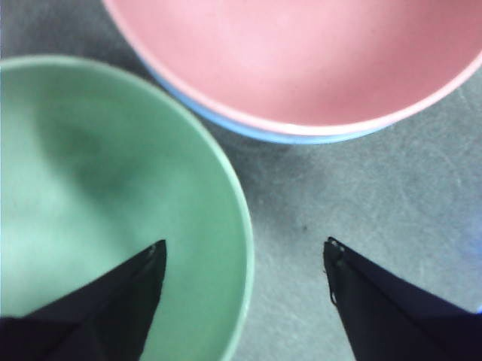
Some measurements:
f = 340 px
Operator: Distance between end-effector fingertips and the green bowl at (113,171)?
Robot: Around 3.8 in.
